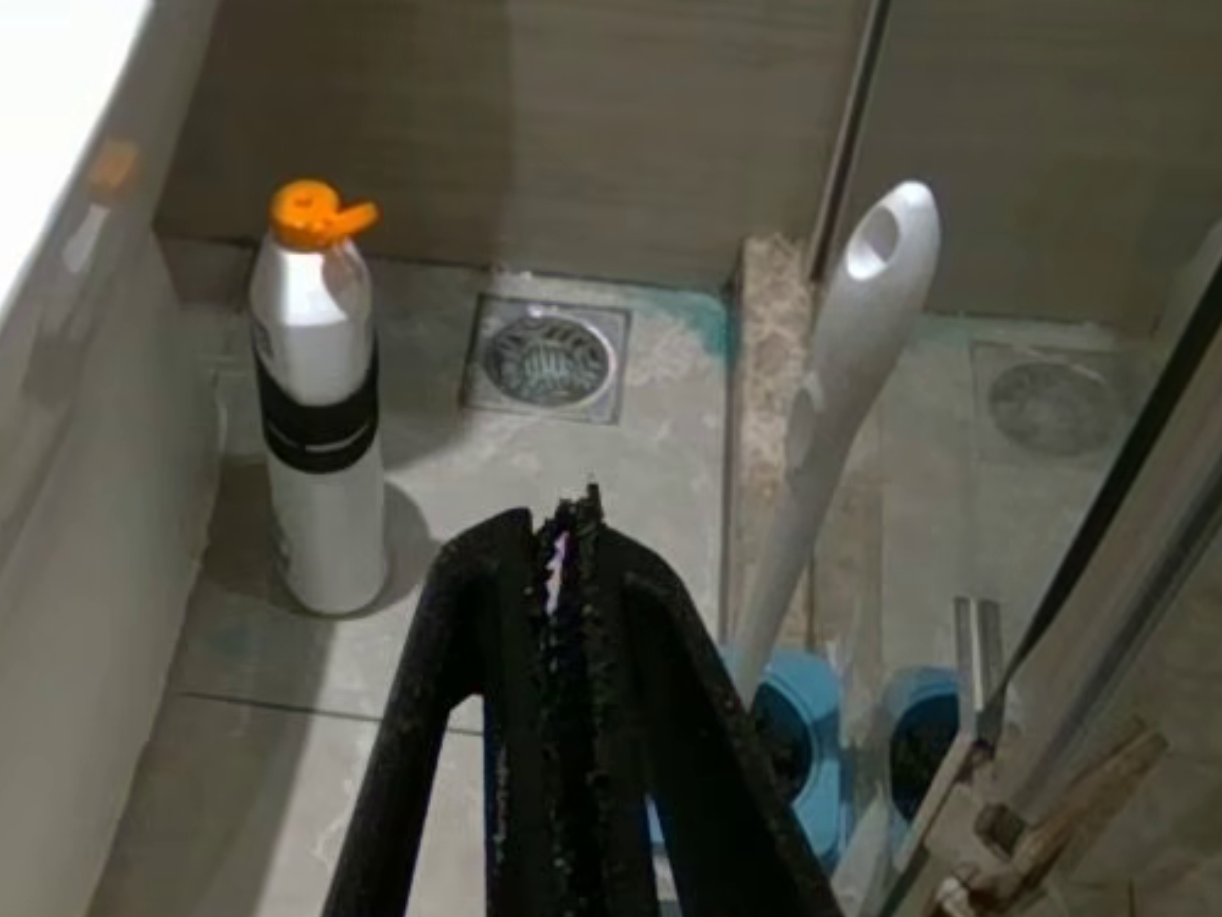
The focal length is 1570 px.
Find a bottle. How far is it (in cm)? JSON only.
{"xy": [318, 407], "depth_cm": 73.6}
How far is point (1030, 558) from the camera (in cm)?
42.3
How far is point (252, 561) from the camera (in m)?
0.898
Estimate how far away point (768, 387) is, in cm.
89.7
